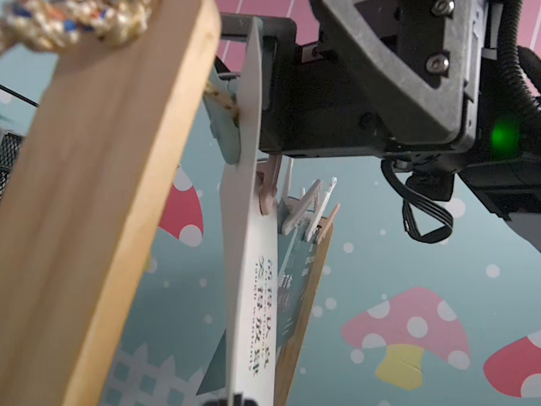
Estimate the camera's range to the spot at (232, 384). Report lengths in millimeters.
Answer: I'd estimate 98 mm.
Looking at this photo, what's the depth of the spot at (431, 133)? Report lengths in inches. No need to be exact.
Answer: Roughly 6 in from the viewpoint.
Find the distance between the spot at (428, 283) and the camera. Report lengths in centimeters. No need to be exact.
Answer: It's about 70 cm away.
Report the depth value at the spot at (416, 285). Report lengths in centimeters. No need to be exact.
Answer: I'd say 70 cm.
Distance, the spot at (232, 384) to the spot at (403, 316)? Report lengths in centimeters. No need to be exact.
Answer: Roughly 66 cm.
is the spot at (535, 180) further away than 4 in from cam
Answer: Yes.
